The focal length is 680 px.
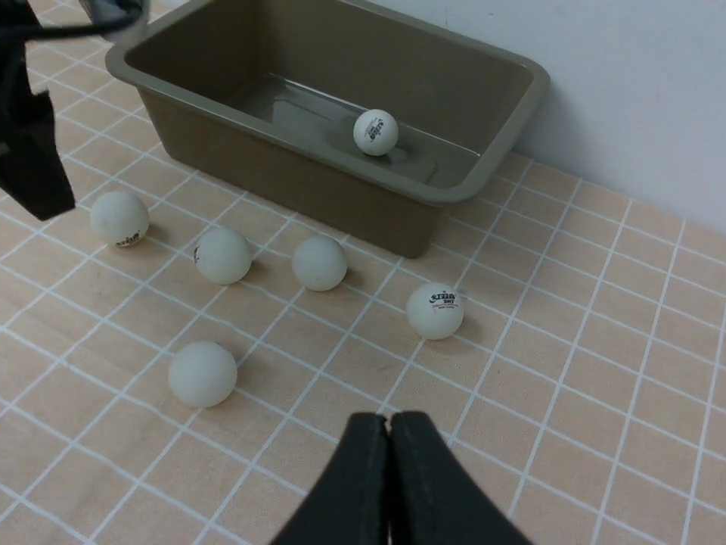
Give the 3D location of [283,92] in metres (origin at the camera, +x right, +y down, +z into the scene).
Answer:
(-0.078, -0.178, 0.682)

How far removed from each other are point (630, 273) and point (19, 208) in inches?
18.91

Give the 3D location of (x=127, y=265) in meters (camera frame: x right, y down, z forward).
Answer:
(-0.170, -0.005, 0.499)

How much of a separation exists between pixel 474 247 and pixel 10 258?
0.346m

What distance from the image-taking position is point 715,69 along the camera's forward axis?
0.532m

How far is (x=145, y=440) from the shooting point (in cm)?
40.3

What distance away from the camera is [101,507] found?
0.373 meters

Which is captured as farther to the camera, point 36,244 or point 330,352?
point 36,244

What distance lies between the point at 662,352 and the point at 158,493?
1.167 feet

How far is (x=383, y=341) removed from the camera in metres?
0.475

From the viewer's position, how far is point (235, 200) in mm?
562

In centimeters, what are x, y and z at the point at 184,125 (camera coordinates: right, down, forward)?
(-13.8, -11.4, 53.6)

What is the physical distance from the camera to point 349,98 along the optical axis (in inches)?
26.63

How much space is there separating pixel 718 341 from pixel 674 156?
0.557 feet

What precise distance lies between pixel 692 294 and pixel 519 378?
181 mm

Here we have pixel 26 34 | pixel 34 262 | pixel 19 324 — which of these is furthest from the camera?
pixel 34 262

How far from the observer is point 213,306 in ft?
1.576

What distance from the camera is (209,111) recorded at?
0.491 meters

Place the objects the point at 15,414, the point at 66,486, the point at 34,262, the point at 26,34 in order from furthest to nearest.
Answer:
the point at 34,262
the point at 15,414
the point at 66,486
the point at 26,34

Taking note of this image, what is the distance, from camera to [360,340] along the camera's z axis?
47.4 cm

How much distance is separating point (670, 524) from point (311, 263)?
277 millimetres

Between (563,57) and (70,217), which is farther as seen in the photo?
(563,57)

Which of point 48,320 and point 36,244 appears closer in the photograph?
point 48,320
